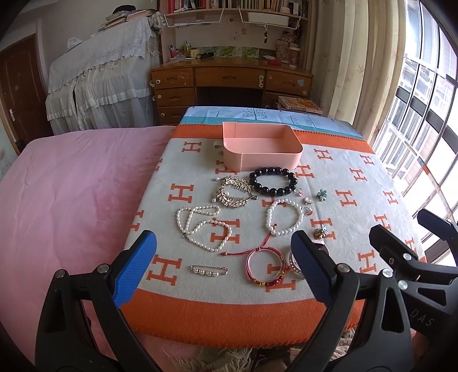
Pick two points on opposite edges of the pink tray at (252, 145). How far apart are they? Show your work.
True span ~ 19.2 cm
Edges: (223, 146), (302, 146)
Apparent span = 302 - 223 = 79 px
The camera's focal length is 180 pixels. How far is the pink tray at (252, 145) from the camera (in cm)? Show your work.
Depth = focal length * true span / apparent span = 180 * 19.2 / 79 = 43.7 cm
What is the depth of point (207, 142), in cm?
45.0
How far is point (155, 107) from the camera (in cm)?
138.0
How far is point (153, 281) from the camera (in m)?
0.216
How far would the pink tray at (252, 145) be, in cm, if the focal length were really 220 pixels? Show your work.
Depth = focal length * true span / apparent span = 220 * 19.2 / 79 = 53.5 cm
